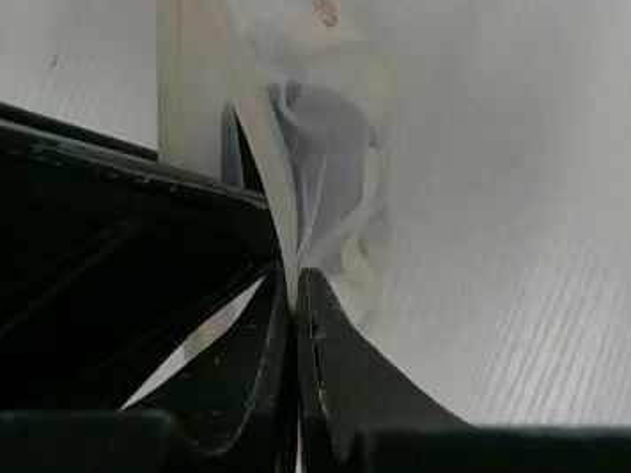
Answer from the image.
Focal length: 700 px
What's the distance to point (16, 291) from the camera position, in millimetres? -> About 108 millimetres.
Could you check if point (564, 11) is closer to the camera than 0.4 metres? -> yes
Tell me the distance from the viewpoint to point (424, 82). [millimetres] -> Maybe 288 millimetres.
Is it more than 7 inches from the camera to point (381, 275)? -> yes
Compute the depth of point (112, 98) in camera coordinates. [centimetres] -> Somewhere near 29.8 centimetres.
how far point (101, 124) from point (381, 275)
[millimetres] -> That's roughly 137 millimetres.
